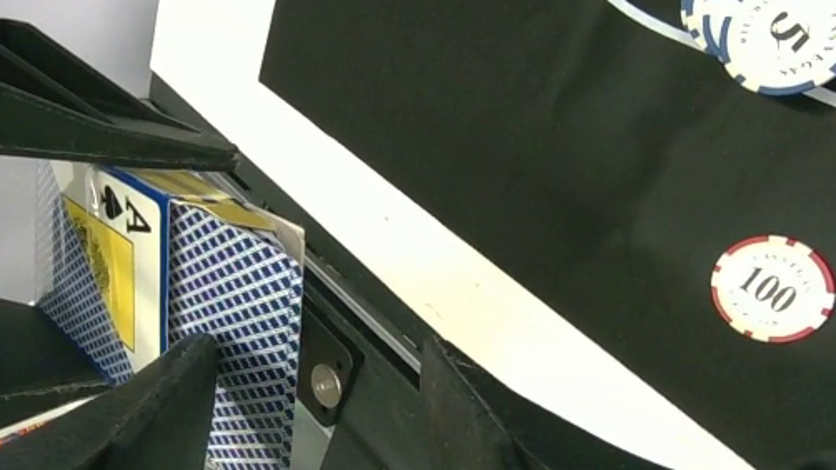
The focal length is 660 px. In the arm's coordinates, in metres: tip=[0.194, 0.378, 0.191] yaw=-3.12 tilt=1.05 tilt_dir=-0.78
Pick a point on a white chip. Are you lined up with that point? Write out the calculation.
White chip: pixel (773, 285)
Spot straight below the gripper: (318, 350)
Gap right in the picture: about 0.036 m
Gap up in the picture: about -0.004 m
Picture right, in the arm's axes = (cos(yaw), sin(yaw)) = (cos(-3.12), sin(-3.12)) = (-1.000, -0.022)
Picture up, in the arm's axes = (-sin(yaw), cos(yaw)) = (0.022, -1.000)
Move = gap right * picture right + gap up * picture up = 0.036 * (-1.000, -0.022) + (-0.004) * (0.022, -1.000) = (-0.036, 0.003) m
Goal = tip + move = (0.194, 0.378) + (-0.036, 0.003) = (0.158, 0.381) m
Distance to move = sqrt((-0.036)^2 + 0.003^2) = 0.036 m
Lined up (within 0.02 m)? 0.036 >= 0.02, so no
